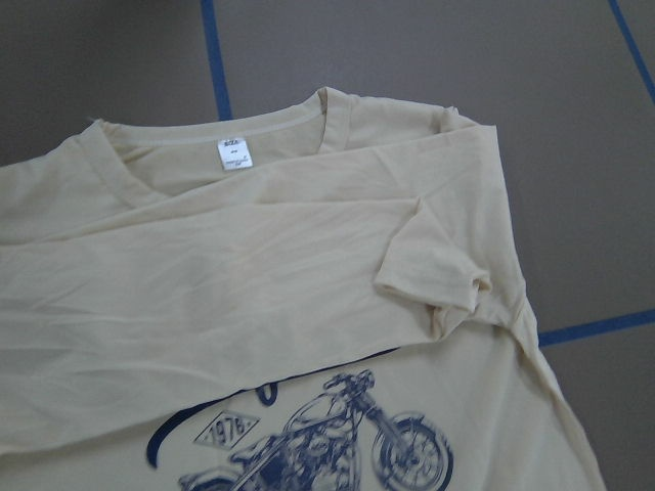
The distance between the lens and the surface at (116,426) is 0.273 metres.
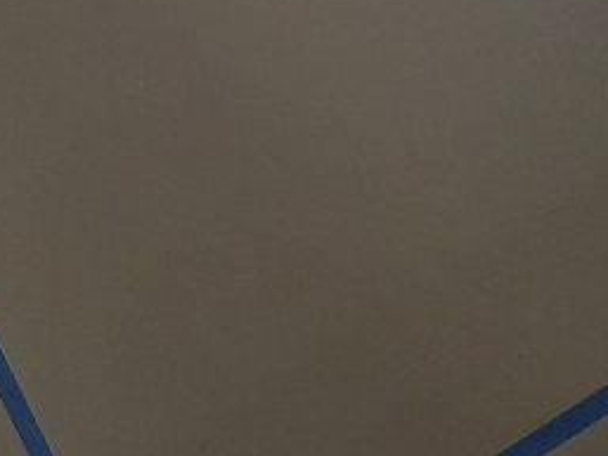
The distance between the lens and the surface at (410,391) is 0.505 metres.
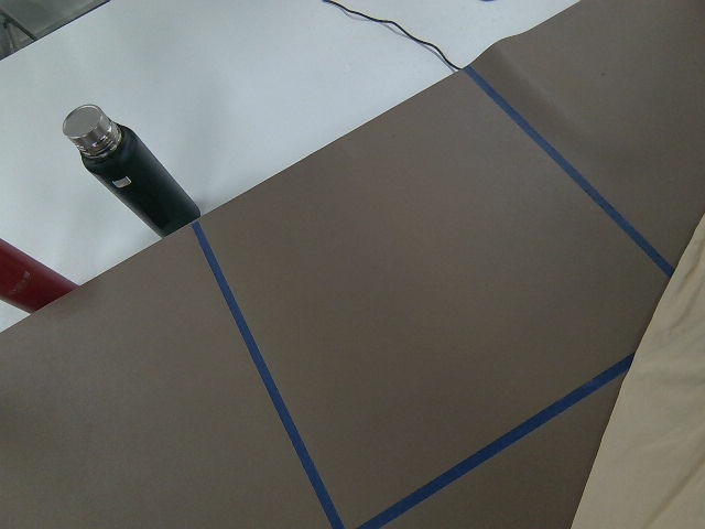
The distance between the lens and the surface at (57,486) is 0.529 metres.
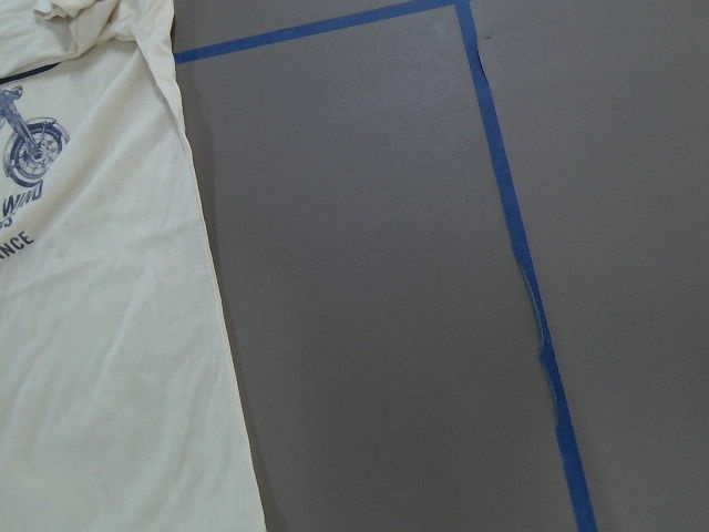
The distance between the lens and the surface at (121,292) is 0.337 metres.
